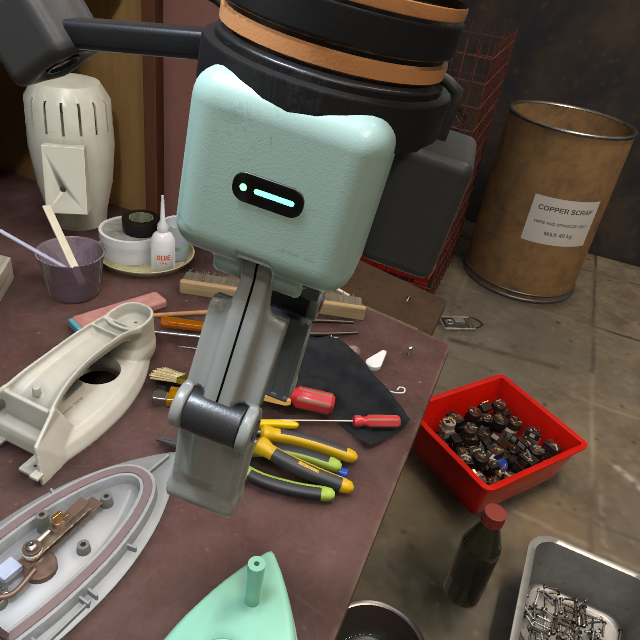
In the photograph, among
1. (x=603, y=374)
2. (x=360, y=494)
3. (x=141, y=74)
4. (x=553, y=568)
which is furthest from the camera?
(x=603, y=374)

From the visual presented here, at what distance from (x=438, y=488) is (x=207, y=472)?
1.077 meters

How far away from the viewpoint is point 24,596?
40.0 cm

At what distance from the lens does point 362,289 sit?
87.1 cm

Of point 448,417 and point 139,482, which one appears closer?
point 139,482

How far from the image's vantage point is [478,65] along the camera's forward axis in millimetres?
2126

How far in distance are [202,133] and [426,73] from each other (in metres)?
0.057

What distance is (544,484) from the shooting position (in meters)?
1.252

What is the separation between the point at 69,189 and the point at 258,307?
68.7 centimetres

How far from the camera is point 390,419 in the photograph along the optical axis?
1.907 feet

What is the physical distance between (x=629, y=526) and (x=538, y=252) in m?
0.863

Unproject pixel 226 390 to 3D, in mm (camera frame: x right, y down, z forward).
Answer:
(-28, 21, 182)

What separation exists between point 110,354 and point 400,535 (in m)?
0.710

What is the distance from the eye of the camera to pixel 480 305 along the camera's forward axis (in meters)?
1.844

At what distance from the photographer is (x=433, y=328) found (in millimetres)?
810

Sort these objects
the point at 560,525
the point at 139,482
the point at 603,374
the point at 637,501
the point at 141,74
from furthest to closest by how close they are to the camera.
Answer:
the point at 603,374, the point at 637,501, the point at 560,525, the point at 141,74, the point at 139,482

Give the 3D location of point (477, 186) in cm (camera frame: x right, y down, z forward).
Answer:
(59.8, -50.7, 232.3)

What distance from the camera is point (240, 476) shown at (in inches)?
8.09

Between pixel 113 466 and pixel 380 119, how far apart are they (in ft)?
1.389

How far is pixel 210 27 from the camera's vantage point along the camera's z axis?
0.163 m

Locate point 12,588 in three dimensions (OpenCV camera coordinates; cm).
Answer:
(-20.3, 17.7, 40.3)

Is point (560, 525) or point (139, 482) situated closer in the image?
point (139, 482)

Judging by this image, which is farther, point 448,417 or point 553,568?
point 448,417
